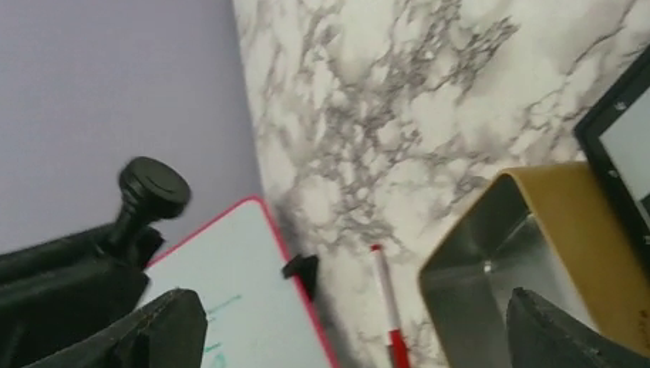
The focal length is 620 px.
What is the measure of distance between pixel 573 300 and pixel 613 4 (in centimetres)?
14.0

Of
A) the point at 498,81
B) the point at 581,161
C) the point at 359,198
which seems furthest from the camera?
the point at 359,198

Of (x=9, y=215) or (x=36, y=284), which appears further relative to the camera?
(x=9, y=215)

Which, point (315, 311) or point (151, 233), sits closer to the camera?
point (151, 233)

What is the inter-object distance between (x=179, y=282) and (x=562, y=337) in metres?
0.658

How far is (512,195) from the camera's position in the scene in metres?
0.295

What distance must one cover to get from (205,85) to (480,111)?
1.995 feet

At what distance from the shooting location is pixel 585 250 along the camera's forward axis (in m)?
0.240

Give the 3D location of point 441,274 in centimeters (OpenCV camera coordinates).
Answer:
(6.8, 5.3, 35.0)

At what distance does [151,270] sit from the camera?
751 millimetres

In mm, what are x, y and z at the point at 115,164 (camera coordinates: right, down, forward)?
(-274, -25, 844)

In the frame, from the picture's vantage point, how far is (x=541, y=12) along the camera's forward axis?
0.307m

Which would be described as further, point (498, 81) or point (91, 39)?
point (91, 39)

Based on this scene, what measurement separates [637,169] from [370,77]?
284 mm

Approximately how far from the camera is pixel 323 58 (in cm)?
59.0

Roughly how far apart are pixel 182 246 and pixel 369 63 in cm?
36.6

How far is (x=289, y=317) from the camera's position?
62.9 cm

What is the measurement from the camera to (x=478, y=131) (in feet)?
1.201

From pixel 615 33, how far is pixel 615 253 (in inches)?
3.82

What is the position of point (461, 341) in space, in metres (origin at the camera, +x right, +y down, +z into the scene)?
(0.076, 0.088, 0.335)

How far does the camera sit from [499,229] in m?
0.328

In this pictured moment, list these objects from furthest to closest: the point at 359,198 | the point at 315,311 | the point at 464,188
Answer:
the point at 315,311, the point at 359,198, the point at 464,188

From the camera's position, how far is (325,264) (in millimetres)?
640
